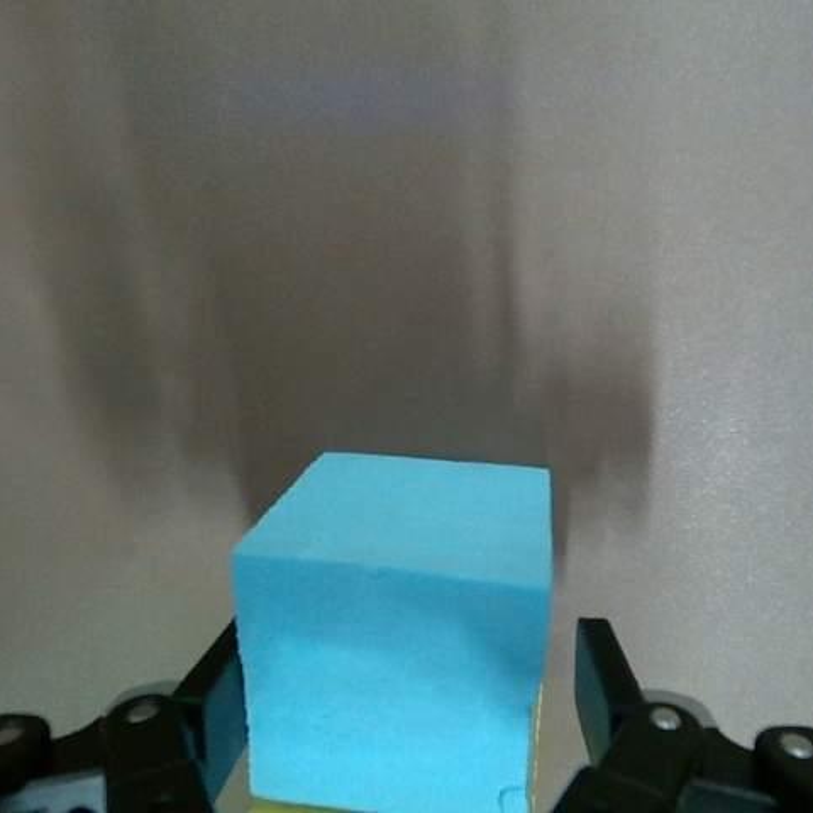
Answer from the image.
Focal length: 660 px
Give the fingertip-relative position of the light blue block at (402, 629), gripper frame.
0.0 inches left, 1.0 inches up and 1.6 inches back, gripper frame.
